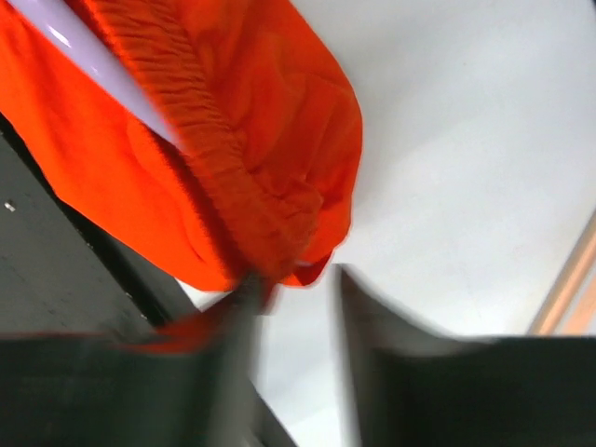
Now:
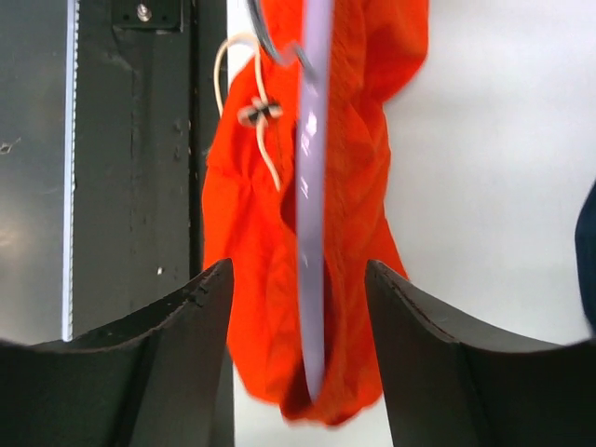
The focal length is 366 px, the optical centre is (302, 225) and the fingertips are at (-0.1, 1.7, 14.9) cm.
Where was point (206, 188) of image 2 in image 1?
out of view
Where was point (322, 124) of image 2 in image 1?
out of view
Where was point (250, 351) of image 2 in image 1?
[171, 252]
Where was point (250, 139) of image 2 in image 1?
out of view
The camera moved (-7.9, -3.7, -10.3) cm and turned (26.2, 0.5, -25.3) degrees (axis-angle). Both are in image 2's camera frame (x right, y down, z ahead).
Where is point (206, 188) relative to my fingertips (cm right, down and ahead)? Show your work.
Match in image 1: out of view, so can't triangulate
Depth by eye: about 35.7 cm
Right of the camera = (x - centre x) * depth / focal length = (206 - 302) * 35.7 / 366 = -9.4 cm
Down from the camera = (y - centre y) * depth / focal length = (188 - 225) * 35.7 / 366 = -3.6 cm
From the fingertips = (right, down, depth) - fingertips = (-9.4, -3.6, 35.7) - (-0.1, 1.7, 14.9) = (-9.3, -5.3, 20.8) cm
If I closed now, would that point be between the fingertips? no
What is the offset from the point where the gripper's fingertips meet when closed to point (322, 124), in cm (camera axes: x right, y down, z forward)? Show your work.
Match in image 1: out of view, so can't triangulate
Depth by eye: about 16.3 cm
Right of the camera = (x - centre x) * depth / focal length = (322 - 302) * 16.3 / 366 = 0.9 cm
Down from the camera = (y - centre y) * depth / focal length = (124 - 225) * 16.3 / 366 = -4.5 cm
From the fingertips = (right, down, depth) - fingertips = (0.9, -4.5, 16.3) - (-0.1, 1.7, 14.9) = (1.0, -6.2, 1.4) cm
If I closed now, would that point be between the fingertips? no
